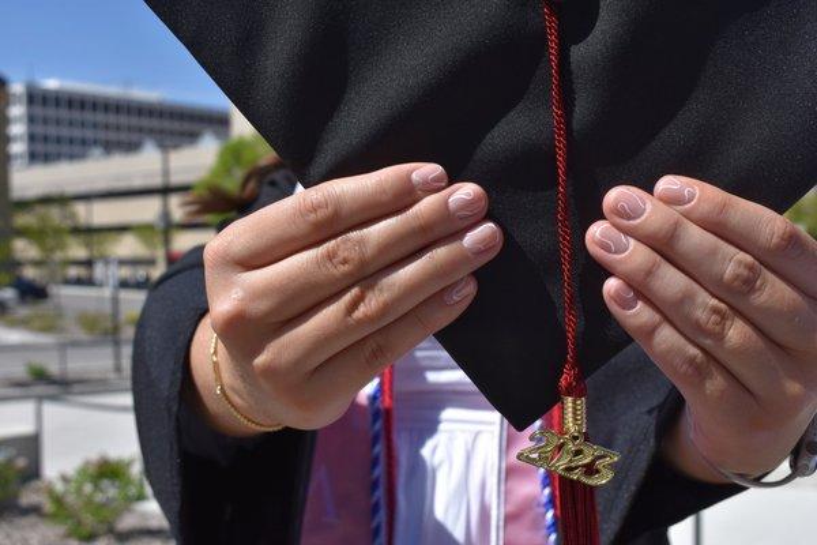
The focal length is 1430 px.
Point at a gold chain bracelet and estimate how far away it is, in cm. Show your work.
Position in the image: (226, 397)
Endpoints: (210, 341), (258, 431)
Size in pixels = sqrt((258 - 210)**2 + (431 - 341)**2) = 102 px
Actual size ~ 3.9 cm
Distance = focal length * actual size / size in pixels = 1430 * 3.9 / 102 = 54.7 cm
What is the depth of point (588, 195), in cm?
51.1
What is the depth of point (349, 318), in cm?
48.2
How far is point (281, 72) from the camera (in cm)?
51.6
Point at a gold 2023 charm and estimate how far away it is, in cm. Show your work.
Position in the image: (571, 448)
Endpoints: (537, 431), (613, 474)
Size in pixels = sqrt((613 - 537)**2 + (474 - 431)**2) = 87 px
Actual size ~ 3.0 cm
Distance = focal length * actual size / size in pixels = 1430 * 3.0 / 87 = 49.3 cm
